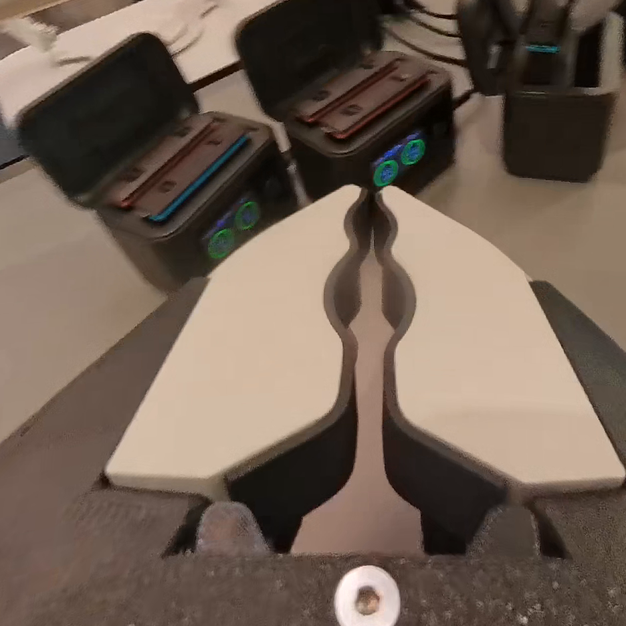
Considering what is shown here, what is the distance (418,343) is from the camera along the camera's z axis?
8.3 cm

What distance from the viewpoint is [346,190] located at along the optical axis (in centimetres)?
11.8

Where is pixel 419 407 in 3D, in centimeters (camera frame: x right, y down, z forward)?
(1.5, 1.2, 7.4)

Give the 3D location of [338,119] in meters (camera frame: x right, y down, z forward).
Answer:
(0.012, -0.081, 0.215)

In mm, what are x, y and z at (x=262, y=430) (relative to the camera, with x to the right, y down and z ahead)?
(-6, 14, 73)

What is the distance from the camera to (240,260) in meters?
0.101

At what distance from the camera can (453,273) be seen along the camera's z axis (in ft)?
0.310

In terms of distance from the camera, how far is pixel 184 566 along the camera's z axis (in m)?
0.057

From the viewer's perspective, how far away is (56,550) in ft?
0.211

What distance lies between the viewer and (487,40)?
20.2cm

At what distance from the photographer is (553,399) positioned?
2.87 inches

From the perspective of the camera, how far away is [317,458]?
73 mm
